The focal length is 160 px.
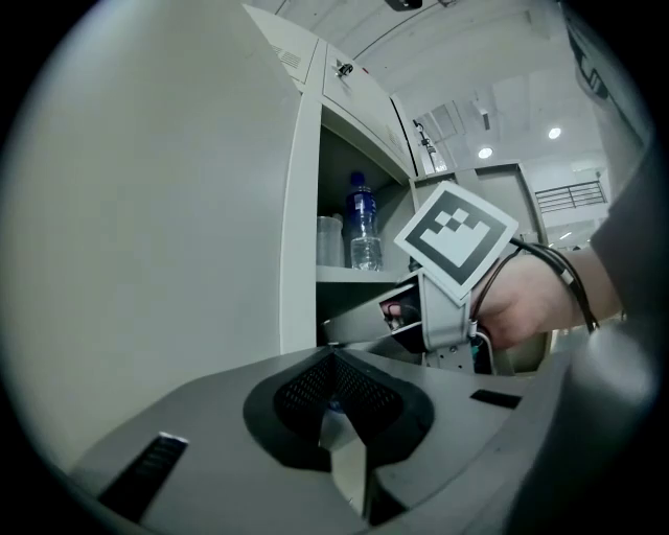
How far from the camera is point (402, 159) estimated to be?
0.307 metres

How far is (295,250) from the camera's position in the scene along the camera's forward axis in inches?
4.57

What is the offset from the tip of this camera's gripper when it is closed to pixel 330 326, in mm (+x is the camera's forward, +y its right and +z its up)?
(52, -13, -10)

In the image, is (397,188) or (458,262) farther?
(397,188)

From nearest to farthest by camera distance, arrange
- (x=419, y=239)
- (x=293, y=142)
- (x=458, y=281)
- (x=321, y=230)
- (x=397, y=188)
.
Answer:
(x=458, y=281) → (x=419, y=239) → (x=293, y=142) → (x=321, y=230) → (x=397, y=188)

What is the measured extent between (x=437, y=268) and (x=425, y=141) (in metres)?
0.502

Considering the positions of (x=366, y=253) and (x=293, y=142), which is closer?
(x=293, y=142)

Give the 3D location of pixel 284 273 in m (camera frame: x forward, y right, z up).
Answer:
(0.108, -0.036, -0.004)

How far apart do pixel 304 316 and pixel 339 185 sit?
0.364 metres

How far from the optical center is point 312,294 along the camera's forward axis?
4.77 inches

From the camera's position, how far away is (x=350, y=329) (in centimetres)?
14.5

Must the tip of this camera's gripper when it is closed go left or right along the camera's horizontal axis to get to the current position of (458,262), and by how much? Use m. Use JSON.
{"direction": "right", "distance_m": 0.066}

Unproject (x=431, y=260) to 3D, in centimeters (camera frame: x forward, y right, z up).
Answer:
(9.3, 6.2, 0.4)

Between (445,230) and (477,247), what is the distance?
0.023m

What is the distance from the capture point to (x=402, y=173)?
29.9 centimetres

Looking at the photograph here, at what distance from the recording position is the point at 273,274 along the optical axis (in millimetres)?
100

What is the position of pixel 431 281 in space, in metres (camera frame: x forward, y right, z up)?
(0.092, 0.061, -0.009)

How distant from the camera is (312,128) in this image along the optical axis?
140mm

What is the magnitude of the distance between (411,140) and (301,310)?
0.542 metres

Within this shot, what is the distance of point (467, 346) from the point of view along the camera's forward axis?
0.083 meters

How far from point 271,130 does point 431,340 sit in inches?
7.59

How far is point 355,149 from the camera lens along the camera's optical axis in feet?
0.884

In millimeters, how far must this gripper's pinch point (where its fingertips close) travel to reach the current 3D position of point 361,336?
34

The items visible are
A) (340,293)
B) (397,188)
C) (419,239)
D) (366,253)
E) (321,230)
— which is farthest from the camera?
(340,293)

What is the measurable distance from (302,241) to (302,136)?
0.114 meters

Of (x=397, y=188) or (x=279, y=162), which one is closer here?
(x=279, y=162)

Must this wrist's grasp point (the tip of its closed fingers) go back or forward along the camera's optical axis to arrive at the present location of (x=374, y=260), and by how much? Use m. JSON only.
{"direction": "forward", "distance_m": 0.184}
